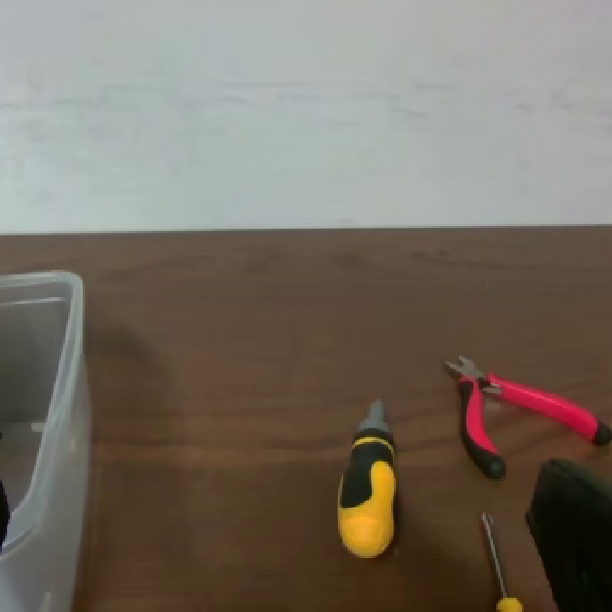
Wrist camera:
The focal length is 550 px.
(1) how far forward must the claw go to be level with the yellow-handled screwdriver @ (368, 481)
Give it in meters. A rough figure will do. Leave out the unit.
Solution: 0.14
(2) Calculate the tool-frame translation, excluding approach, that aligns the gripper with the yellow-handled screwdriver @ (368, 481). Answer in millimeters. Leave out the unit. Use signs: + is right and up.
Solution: [51, -123]
